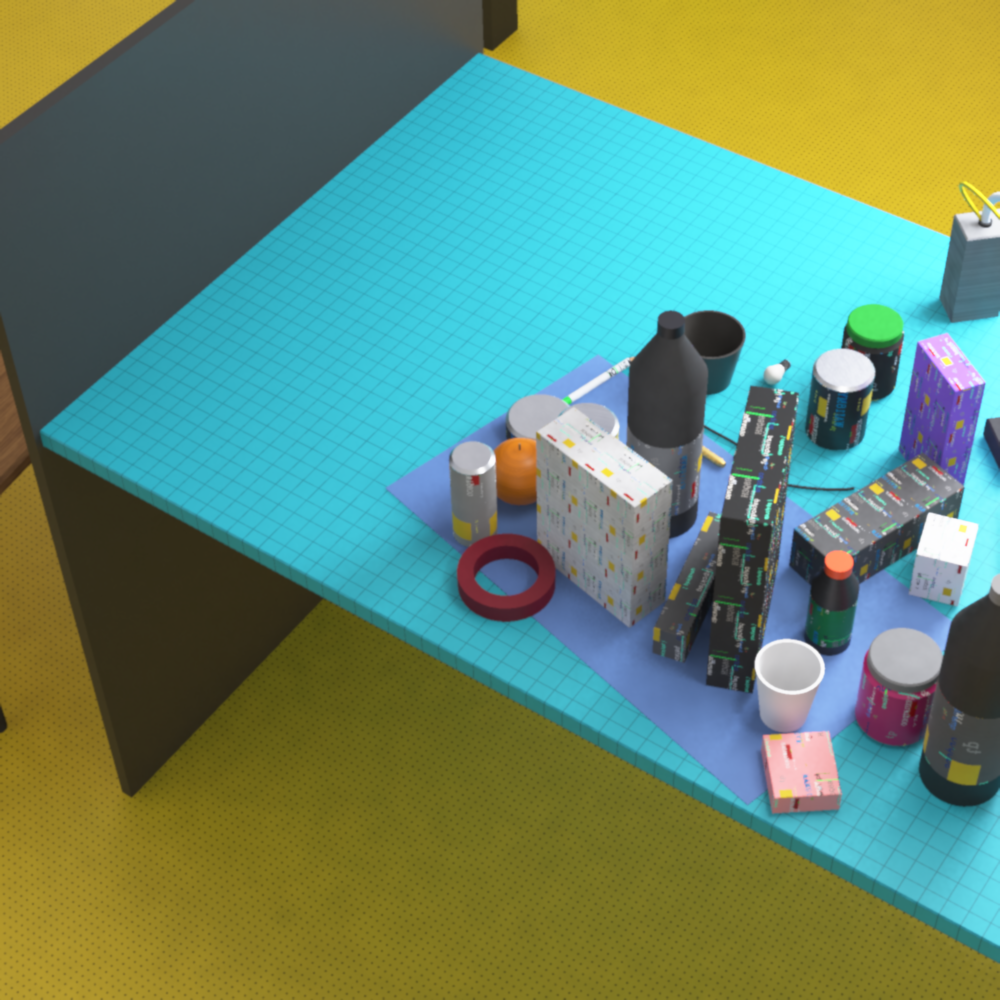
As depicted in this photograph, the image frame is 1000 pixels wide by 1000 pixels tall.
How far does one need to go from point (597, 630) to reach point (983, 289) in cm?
72.4

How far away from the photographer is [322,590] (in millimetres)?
2396

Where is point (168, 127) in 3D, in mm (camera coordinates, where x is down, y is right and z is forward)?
(-460, -410, 2528)

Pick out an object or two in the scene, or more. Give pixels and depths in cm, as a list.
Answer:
- bottle (832, 605): 223.2 cm
- box (943, 559): 229.4 cm

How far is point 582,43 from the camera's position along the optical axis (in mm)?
4458

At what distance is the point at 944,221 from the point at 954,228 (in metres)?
1.48

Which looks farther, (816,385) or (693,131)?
(693,131)

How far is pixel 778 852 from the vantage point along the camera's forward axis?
305.6 cm

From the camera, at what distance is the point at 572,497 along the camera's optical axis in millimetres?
2271

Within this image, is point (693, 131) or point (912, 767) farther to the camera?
point (693, 131)

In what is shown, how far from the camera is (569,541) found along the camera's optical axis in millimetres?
2331

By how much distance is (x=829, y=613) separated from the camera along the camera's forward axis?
2242 millimetres

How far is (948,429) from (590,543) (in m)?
0.44

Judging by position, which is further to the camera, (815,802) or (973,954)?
(973,954)

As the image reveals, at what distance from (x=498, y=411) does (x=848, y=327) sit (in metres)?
0.45

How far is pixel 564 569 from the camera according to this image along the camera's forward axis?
2.38 meters

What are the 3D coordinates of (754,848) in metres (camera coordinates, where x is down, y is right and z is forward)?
(0.522, 0.381, 3.061)

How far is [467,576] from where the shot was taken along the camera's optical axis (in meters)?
2.35
